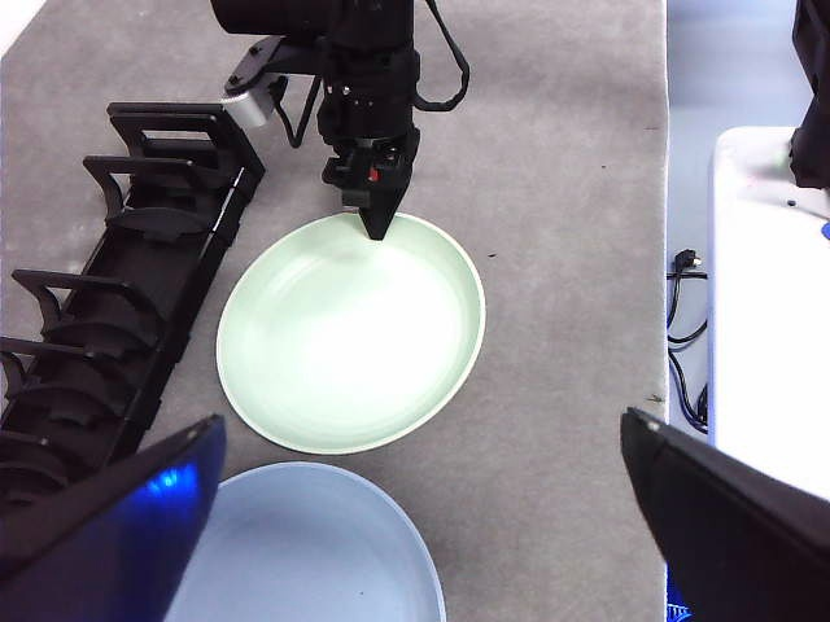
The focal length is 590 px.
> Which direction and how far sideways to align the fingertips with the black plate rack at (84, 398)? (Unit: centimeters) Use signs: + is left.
25.0
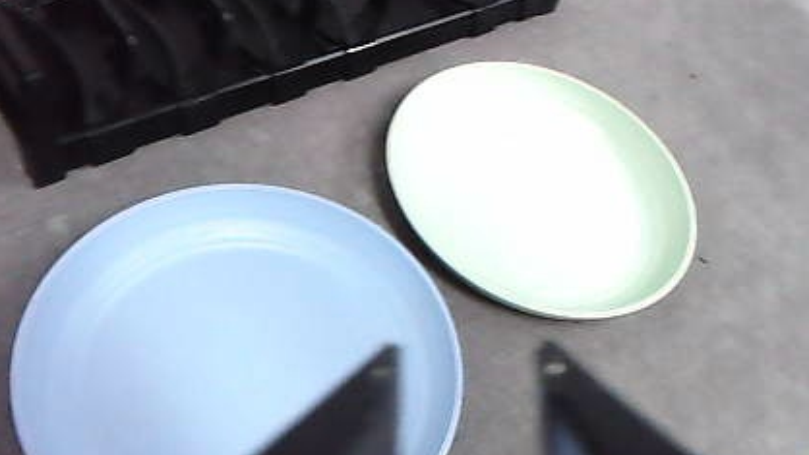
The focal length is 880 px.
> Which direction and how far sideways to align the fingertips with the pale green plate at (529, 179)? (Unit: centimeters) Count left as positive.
-3.7
